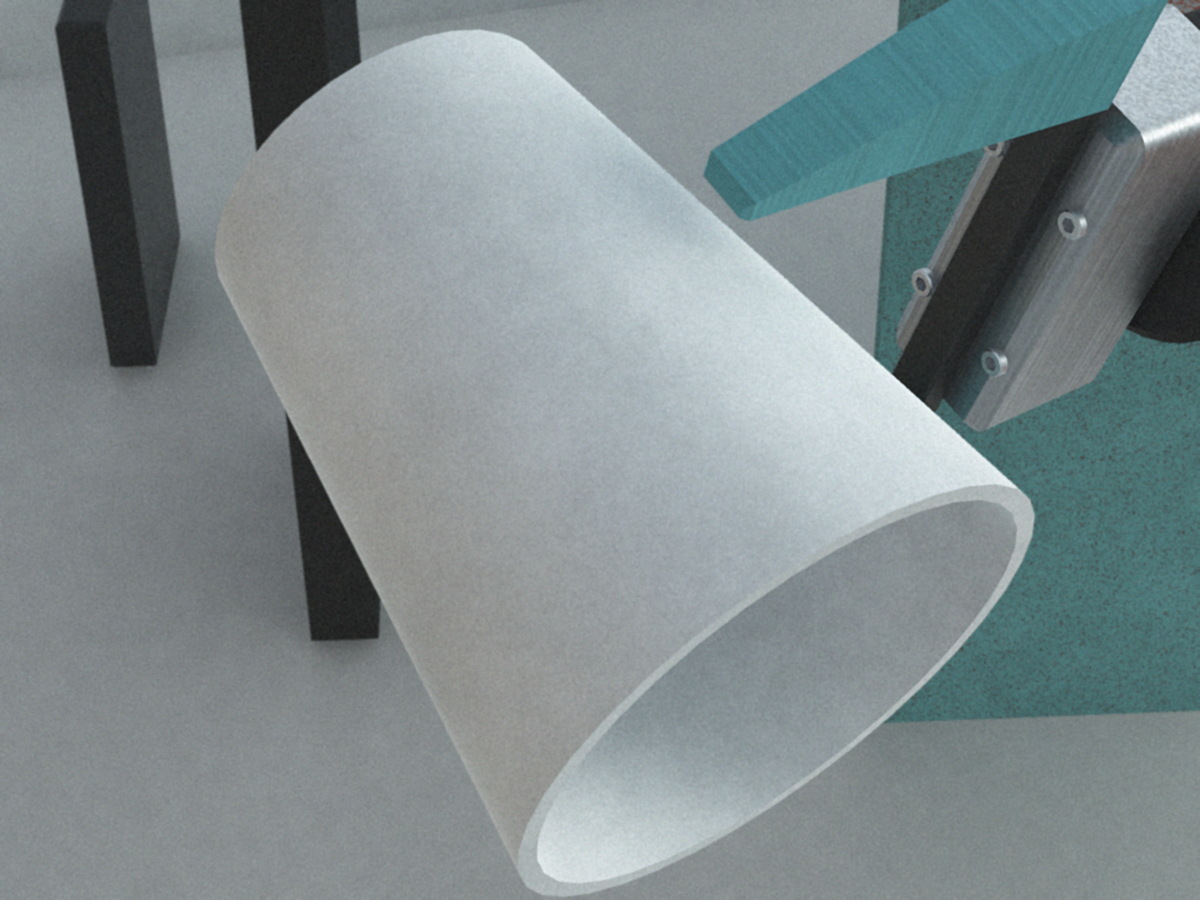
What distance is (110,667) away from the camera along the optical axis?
1.94 m

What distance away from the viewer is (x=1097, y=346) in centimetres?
40.6

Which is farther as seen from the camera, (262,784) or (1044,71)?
(262,784)

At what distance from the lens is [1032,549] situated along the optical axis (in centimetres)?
177.9

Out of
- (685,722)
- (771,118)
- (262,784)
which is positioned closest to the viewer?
(771,118)

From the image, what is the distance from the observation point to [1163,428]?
67.56 inches

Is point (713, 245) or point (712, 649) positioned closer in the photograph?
point (713, 245)

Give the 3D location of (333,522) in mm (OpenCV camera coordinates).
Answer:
(-214, 58, 1888)

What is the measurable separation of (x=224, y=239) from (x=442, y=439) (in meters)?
0.06

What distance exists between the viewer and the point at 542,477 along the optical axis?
297 mm

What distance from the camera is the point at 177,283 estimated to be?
241.2cm

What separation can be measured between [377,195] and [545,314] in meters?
0.03

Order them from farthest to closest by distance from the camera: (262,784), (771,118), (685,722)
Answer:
(262,784), (685,722), (771,118)

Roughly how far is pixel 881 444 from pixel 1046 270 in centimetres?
9.1

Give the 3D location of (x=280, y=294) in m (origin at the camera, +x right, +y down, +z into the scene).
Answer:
(-0.045, -0.022, 0.332)

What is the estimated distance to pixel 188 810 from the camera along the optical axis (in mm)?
1812

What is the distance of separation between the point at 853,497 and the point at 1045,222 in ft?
0.33

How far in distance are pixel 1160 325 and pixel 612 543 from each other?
6.03 inches

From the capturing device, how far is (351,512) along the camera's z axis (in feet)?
1.07

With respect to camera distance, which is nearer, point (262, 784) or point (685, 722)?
point (685, 722)

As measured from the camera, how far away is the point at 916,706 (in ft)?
6.14

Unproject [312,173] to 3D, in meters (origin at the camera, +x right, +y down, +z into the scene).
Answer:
(-0.040, -0.039, 0.330)

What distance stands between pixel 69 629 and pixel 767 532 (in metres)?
1.77
